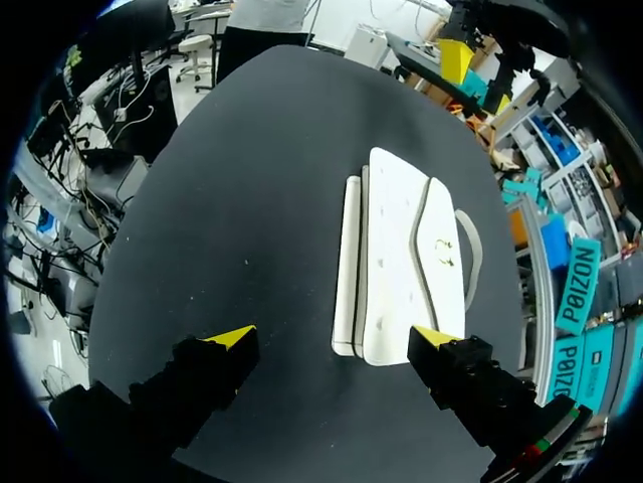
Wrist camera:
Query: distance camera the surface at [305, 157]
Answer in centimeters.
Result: ~24.4 cm
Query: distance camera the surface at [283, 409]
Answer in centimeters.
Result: ~14.7 cm
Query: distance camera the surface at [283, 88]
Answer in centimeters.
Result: ~28.7 cm
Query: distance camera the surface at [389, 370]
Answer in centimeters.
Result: ~19.1 cm
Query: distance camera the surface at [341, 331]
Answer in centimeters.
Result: ~18.8 cm
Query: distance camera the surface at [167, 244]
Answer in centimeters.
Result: ~15.9 cm
